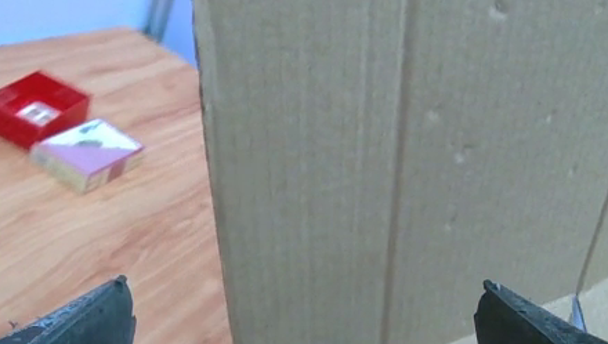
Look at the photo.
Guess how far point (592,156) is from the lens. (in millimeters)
205 millimeters
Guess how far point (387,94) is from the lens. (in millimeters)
155 millimeters
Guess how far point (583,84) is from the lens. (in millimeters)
187 millimeters
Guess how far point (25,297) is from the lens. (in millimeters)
442 millimeters
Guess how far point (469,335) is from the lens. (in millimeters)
220 millimeters
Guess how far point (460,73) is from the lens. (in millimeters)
163 millimeters
